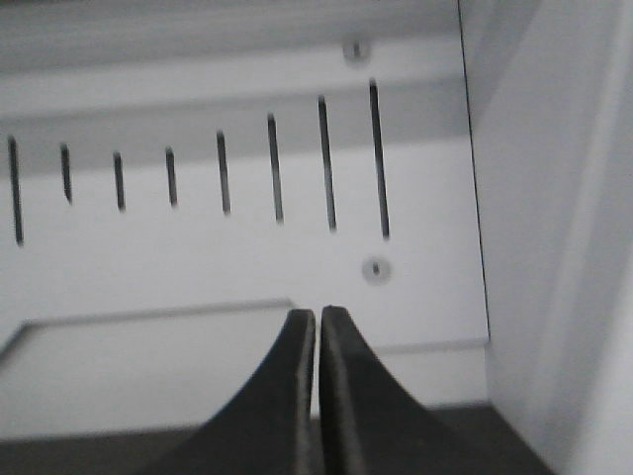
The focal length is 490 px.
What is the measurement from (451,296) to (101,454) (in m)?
0.70

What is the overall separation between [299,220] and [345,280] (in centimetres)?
20.5

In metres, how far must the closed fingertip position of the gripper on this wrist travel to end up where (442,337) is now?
0.62

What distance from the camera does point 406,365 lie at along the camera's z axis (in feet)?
3.05

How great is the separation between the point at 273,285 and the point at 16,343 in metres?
0.52

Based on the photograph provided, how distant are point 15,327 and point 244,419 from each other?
1.06 metres

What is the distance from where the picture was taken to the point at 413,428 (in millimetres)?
70

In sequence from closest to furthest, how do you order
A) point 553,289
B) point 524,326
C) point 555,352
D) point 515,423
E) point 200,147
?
point 553,289
point 555,352
point 524,326
point 515,423
point 200,147

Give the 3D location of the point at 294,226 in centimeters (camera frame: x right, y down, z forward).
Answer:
(-3.6, 0.8, 83.0)

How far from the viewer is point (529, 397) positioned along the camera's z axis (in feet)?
2.43

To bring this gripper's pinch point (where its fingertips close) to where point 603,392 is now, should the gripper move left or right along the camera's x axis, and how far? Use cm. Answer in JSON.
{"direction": "right", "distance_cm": 31.2}

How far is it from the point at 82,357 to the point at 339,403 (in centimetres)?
102.2

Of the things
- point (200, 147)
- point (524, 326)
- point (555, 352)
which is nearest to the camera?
point (555, 352)

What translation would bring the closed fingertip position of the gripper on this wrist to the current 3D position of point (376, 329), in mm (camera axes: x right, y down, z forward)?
(112, 168, 787)

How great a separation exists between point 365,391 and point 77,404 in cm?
105.6

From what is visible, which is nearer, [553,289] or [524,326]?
[553,289]

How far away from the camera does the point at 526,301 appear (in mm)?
734

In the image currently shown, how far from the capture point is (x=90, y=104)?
3.075 feet

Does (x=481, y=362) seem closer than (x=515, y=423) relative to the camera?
No

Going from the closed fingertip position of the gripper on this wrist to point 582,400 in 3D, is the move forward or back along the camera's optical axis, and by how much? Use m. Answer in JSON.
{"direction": "forward", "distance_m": 0.463}

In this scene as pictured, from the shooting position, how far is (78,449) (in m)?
0.95

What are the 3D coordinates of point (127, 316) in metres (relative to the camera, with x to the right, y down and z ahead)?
(-0.361, 0.181, 0.947)

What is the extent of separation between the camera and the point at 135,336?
0.96m

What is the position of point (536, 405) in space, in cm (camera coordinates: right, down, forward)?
(31.9, 26.5, 71.6)

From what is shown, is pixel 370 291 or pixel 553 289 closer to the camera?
pixel 553 289

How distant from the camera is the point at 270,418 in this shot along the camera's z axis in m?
0.07

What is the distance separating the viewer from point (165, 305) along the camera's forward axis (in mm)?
940
